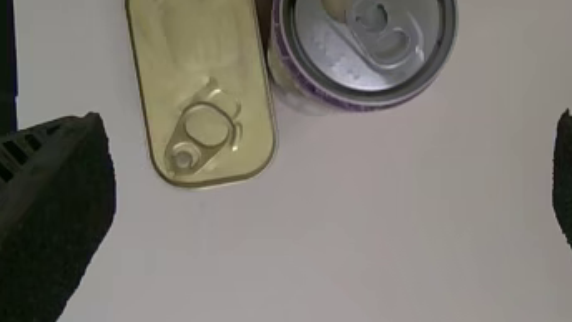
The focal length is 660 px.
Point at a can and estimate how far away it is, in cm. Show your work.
Pixel: (363, 39)
Endpoints: (273, 19), (456, 19)
Size in pixels = 456 − 273 = 183 px
Real size ≈ 5.6 cm
Depth = focal length × real size ÷ size in pixels = 660 × 5.6 ÷ 183 = 20.2 cm
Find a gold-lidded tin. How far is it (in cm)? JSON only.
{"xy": [192, 14], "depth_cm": 28.5}
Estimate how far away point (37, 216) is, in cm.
8.7
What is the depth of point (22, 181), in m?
0.09
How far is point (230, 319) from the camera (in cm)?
32.7
